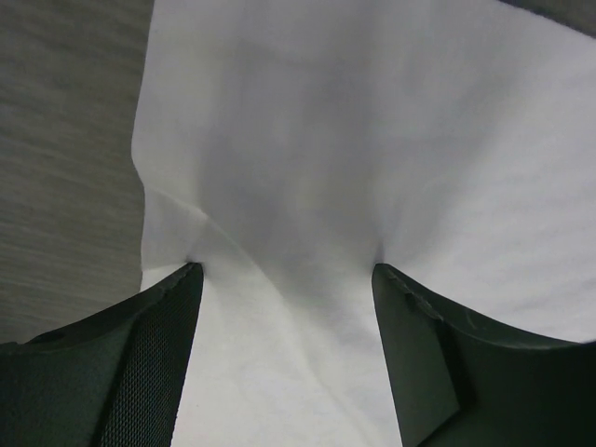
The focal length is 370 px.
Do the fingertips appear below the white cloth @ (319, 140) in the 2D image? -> Yes.
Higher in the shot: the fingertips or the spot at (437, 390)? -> The fingertips.
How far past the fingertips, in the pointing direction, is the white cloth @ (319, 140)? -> 1.7 centimetres.
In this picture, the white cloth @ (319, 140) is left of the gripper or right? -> Right.
